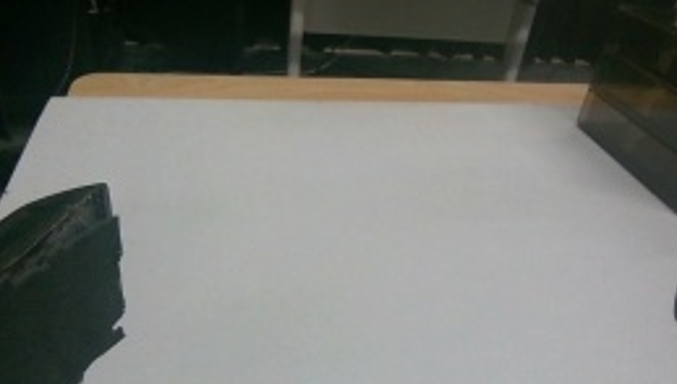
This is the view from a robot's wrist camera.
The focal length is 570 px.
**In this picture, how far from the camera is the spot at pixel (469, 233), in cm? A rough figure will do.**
33 cm

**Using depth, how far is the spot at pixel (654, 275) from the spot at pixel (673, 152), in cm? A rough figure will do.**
11 cm

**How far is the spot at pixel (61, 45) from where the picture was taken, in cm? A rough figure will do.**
136 cm

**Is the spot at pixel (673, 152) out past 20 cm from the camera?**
yes

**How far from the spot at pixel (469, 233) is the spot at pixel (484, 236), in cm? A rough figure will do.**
1 cm

